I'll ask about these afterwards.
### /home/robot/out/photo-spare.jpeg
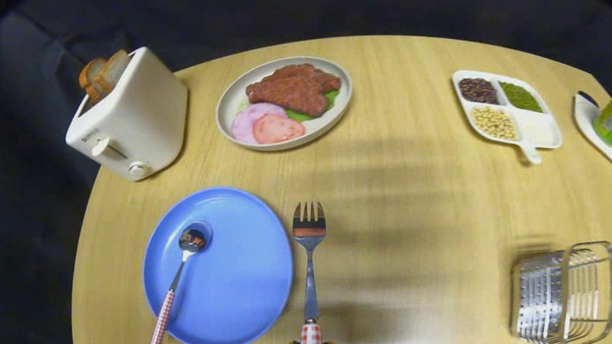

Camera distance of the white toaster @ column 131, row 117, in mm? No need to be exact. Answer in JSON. {"result_mm": 314}
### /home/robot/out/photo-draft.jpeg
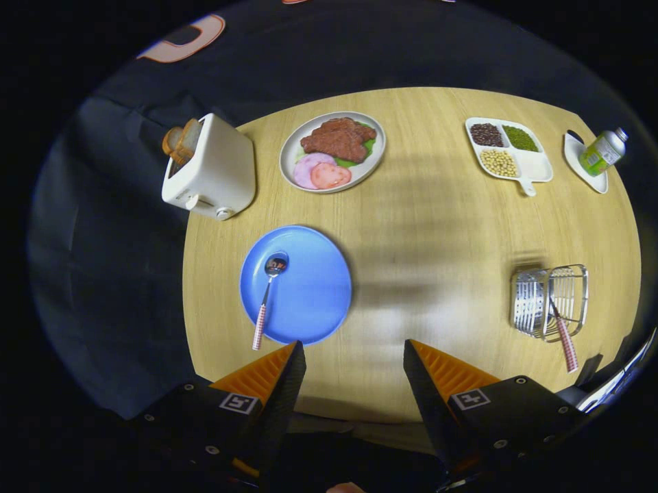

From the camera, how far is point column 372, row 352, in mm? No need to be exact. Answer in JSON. {"result_mm": 303}
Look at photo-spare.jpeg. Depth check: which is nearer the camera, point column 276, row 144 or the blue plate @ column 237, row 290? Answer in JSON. {"result": "blue plate @ column 237, row 290"}
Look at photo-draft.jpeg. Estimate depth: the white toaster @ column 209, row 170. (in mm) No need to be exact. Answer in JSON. {"result_mm": 313}
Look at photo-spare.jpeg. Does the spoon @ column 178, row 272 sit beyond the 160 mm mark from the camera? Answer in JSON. {"result": true}
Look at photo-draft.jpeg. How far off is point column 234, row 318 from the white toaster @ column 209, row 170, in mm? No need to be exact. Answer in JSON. {"result_mm": 321}
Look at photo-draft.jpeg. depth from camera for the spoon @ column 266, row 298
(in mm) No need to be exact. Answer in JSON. {"result_mm": 362}
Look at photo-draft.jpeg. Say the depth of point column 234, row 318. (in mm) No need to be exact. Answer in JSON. {"result_mm": 410}
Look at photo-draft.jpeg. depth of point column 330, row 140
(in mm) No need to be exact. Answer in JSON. {"result_mm": 371}
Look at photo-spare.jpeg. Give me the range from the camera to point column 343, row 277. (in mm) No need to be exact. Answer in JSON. {"result_mm": 267}
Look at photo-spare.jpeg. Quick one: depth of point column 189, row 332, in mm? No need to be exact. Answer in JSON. {"result_mm": 257}
